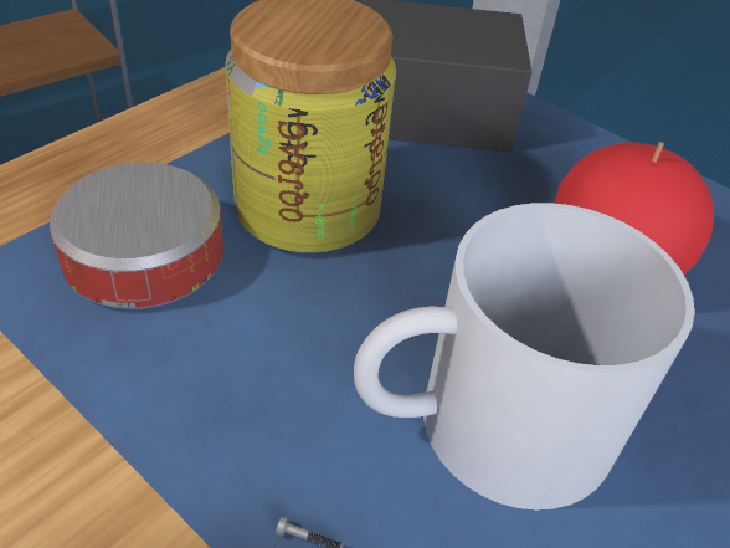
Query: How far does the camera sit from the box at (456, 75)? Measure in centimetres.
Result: about 46.2 cm
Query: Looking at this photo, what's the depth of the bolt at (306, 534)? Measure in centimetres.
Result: about 29.2 cm
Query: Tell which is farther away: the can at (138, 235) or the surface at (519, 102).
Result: the surface at (519, 102)
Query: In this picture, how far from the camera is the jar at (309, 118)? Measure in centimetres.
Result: about 34.6 cm
